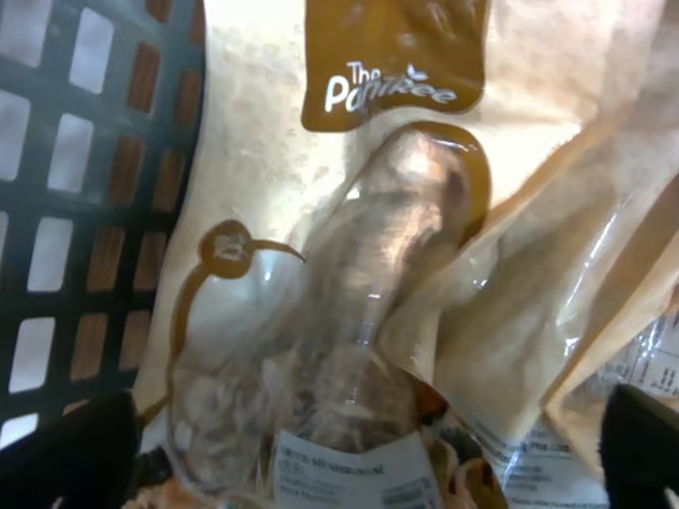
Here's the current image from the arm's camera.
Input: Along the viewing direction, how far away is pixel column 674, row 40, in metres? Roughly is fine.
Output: About 0.17 metres.
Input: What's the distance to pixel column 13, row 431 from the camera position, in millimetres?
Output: About 157 millimetres.
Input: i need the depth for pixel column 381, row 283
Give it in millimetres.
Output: About 159 millimetres.
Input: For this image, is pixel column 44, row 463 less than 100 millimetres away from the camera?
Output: Yep.
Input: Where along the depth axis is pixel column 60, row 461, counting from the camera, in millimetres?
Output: About 74 millimetres.
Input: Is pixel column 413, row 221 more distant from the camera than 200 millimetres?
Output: Nope.
